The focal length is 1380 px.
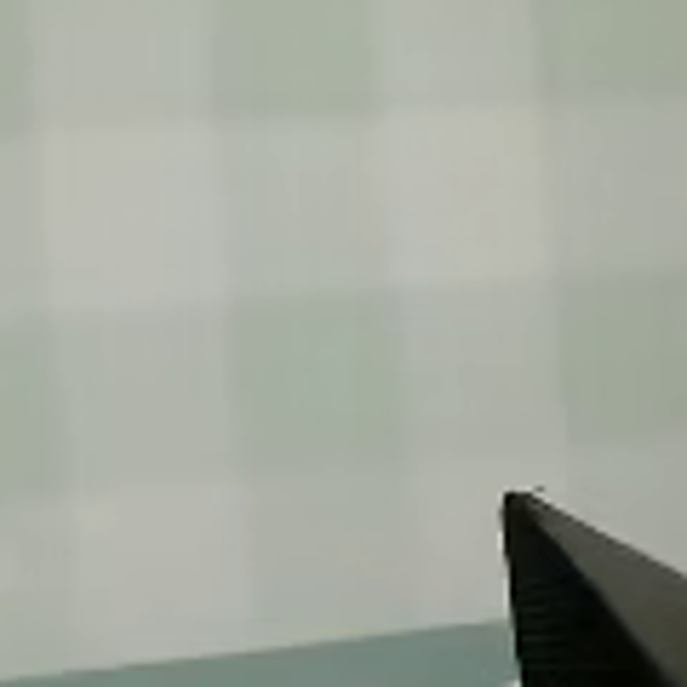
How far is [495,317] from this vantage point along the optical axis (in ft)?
1.073

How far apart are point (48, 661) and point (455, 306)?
12.4 centimetres

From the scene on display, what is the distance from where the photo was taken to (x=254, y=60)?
31.3 cm

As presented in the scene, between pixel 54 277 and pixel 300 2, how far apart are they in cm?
8.4

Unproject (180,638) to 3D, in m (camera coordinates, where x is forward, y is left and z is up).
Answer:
(0.313, 0.037, -0.067)

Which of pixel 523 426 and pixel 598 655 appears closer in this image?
pixel 598 655

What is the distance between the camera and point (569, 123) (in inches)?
12.99

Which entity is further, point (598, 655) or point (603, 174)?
point (603, 174)

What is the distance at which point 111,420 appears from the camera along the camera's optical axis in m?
0.308

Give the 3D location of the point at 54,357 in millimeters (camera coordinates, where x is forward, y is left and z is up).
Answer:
(305, 65, -3)

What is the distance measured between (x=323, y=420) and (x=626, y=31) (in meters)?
0.118

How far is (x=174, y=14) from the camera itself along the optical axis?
0.308m

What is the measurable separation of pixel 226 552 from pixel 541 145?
0.395 ft

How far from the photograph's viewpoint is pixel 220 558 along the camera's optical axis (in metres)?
0.314

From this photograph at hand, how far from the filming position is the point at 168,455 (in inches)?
12.24

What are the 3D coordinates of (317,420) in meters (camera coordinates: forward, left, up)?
(0.318, 0.006, -0.018)

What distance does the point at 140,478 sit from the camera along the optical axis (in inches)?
12.19

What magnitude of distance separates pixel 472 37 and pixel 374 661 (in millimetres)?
147

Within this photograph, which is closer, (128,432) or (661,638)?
(661,638)

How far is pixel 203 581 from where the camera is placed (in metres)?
0.313
